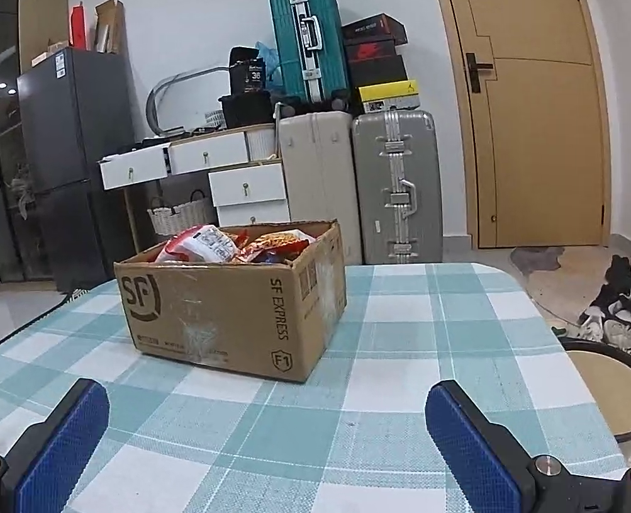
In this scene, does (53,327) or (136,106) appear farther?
(136,106)

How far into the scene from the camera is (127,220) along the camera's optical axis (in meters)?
2.199

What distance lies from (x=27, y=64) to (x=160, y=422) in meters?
2.883

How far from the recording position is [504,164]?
204.7cm

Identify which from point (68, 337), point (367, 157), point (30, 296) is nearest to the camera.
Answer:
point (68, 337)

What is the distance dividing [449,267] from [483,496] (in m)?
0.537

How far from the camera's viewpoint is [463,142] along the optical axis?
206.4 cm

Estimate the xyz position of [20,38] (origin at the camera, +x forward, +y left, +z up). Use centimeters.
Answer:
(182.4, 201.7, 161.7)

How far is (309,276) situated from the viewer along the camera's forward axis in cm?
34.9

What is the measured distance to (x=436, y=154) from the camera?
1.641 m

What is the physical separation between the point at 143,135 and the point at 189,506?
258.2 cm

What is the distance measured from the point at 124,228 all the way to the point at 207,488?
2293 mm

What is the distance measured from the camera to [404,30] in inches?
71.69

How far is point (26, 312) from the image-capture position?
1.953 metres

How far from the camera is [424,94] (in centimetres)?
202.3

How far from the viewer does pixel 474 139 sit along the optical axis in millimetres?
2043

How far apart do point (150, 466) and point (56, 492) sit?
20.6cm

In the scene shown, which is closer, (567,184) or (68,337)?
(68,337)

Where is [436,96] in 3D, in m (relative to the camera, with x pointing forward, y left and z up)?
(2.015, -0.714, 0.910)

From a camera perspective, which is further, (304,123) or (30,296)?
(30,296)

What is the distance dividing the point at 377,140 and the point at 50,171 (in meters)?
1.999

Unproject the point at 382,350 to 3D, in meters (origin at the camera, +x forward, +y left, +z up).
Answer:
(0.371, -0.068, -0.091)

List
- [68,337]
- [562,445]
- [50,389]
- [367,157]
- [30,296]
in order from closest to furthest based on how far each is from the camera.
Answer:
[562,445]
[50,389]
[68,337]
[367,157]
[30,296]
